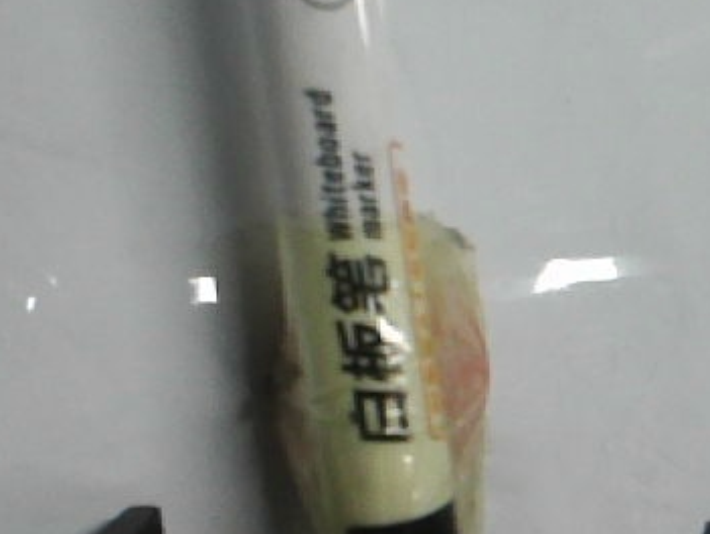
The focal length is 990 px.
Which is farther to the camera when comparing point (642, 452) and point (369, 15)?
point (642, 452)

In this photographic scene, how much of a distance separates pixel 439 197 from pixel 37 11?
5.5cm

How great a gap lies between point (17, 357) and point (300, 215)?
39mm

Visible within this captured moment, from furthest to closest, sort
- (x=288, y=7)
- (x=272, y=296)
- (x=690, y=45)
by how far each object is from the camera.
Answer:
(x=690, y=45), (x=272, y=296), (x=288, y=7)

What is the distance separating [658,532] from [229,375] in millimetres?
78

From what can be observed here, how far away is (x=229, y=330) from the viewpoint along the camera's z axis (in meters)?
0.129

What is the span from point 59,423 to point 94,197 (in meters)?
0.028

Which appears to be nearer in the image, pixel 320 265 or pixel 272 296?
pixel 320 265

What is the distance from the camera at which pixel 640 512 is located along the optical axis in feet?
0.516

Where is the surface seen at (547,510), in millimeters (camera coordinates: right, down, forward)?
(30, 38, 151)

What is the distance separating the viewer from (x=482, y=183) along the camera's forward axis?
0.141 metres

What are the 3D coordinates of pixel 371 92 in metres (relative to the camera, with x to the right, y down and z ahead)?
(0.002, -0.019, 0.108)

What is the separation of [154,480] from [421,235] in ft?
0.151

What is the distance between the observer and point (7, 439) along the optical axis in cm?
12.1

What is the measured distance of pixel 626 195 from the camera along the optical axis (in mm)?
151

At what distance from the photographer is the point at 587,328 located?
15.0 centimetres

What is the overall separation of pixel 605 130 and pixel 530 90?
14 mm

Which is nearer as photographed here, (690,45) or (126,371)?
(126,371)

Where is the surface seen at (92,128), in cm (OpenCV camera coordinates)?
(-3.1, -1.6, 12.1)

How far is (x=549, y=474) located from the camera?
5.92 inches

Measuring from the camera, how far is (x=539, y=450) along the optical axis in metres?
0.149

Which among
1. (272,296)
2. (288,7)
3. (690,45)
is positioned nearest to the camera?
(288,7)

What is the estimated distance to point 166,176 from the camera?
0.408ft
